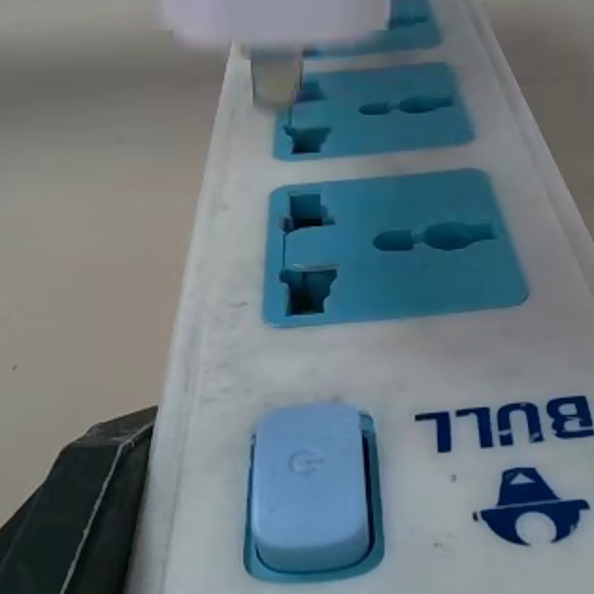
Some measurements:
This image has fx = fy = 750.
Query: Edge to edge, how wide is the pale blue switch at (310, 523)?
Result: 1.0 cm.
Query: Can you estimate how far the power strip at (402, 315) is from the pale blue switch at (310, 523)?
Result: 3.0 cm.
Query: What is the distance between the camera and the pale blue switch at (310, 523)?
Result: 6.6 cm.
